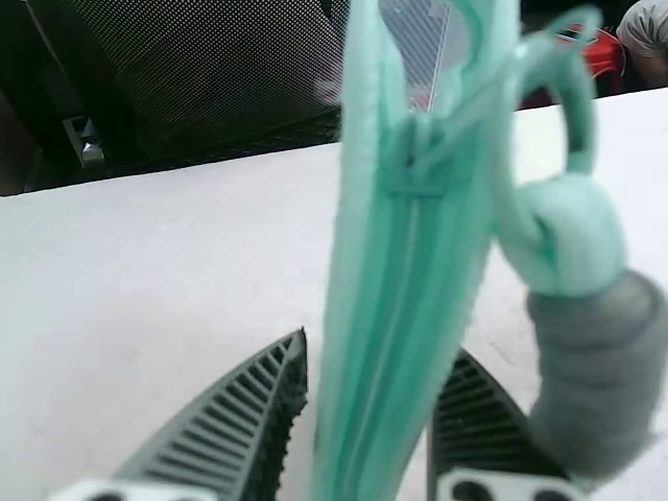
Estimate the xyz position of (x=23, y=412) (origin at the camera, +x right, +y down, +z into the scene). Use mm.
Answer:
(-175, 90, 263)

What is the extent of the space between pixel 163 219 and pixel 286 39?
307 millimetres

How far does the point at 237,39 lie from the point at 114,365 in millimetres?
417

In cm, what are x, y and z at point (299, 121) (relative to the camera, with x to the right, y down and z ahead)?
(-5.2, -17.8, 64.7)

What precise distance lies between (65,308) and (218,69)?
372 millimetres

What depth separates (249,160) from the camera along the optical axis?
0.427m

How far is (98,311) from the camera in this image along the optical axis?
0.312 metres

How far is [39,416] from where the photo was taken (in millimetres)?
261

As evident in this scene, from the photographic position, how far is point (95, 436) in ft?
0.817

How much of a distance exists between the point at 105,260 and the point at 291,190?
0.150m

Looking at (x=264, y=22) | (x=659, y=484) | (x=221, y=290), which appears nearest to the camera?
(x=659, y=484)

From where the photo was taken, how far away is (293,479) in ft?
0.738

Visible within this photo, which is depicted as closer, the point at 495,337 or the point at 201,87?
the point at 495,337

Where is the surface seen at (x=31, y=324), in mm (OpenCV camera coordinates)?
(-200, 48, 310)

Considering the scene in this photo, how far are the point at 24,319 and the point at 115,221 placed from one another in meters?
0.100

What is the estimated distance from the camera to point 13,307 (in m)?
0.322

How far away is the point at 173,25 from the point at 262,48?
0.101 m

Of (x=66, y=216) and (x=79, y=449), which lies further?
(x=66, y=216)

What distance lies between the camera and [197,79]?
23.16 inches

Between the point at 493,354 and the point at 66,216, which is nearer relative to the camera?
the point at 493,354

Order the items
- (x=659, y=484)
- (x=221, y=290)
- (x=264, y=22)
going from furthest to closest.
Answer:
(x=264, y=22)
(x=221, y=290)
(x=659, y=484)

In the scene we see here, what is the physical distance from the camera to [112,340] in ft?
0.966

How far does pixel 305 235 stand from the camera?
1.145ft
